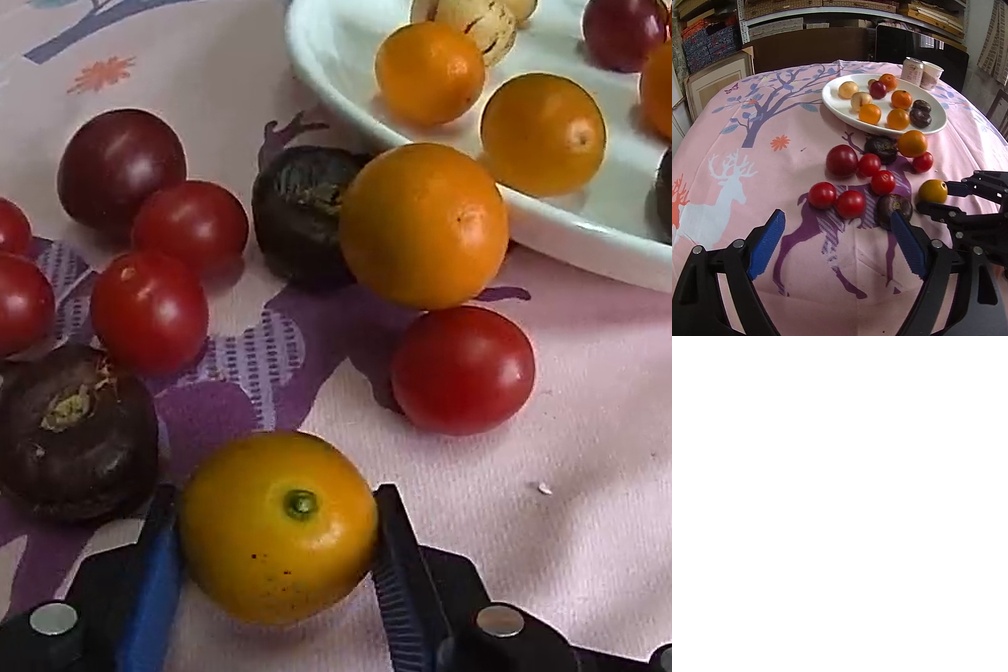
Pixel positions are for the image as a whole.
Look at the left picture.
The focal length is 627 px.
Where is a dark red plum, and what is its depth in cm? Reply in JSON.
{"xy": [122, 169], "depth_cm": 16.5}
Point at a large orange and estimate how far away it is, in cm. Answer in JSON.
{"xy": [424, 225], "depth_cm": 11.6}
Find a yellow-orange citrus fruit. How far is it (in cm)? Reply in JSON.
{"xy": [279, 527], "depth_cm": 9.9}
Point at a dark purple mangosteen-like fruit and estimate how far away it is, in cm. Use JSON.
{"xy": [71, 433], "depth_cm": 12.7}
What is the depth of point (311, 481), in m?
0.103
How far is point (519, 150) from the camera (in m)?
0.158
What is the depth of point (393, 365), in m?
0.133
